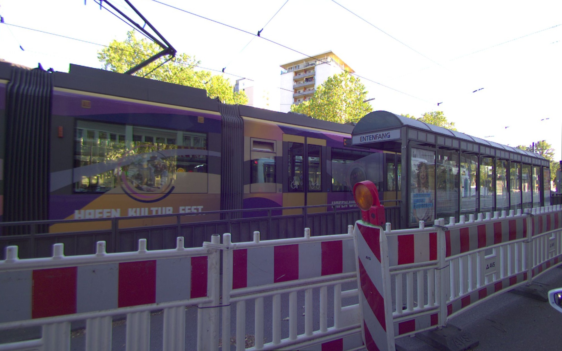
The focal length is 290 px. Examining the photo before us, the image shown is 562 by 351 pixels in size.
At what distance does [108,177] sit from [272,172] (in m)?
3.61

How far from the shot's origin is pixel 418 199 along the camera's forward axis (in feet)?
23.2

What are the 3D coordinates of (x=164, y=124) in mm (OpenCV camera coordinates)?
(-2325, -996, 5656)

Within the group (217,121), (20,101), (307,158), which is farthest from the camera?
(307,158)

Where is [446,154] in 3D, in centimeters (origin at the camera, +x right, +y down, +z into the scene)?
(652, -89, 1149)

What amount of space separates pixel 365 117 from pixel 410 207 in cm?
245

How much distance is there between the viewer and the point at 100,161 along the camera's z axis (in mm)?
5084

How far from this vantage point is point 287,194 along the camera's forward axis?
24.3 feet

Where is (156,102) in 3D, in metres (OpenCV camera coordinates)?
(-2.50, -1.42, 5.68)

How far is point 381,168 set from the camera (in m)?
9.92

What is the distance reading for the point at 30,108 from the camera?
457 centimetres

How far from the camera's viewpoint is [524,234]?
385 centimetres

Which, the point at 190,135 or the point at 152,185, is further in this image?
the point at 190,135

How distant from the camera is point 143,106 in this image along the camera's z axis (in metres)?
5.50

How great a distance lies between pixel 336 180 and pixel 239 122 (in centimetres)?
341

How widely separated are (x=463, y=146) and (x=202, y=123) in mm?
7504

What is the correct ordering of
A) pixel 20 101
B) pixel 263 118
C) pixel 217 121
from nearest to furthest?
pixel 20 101, pixel 217 121, pixel 263 118

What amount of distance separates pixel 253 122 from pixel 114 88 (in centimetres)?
288

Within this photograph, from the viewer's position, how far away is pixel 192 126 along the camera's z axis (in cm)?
602

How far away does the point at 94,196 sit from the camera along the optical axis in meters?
5.05

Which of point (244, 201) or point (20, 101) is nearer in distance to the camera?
point (20, 101)

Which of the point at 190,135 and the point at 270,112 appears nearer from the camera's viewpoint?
the point at 190,135

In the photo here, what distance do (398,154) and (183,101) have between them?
4.95m
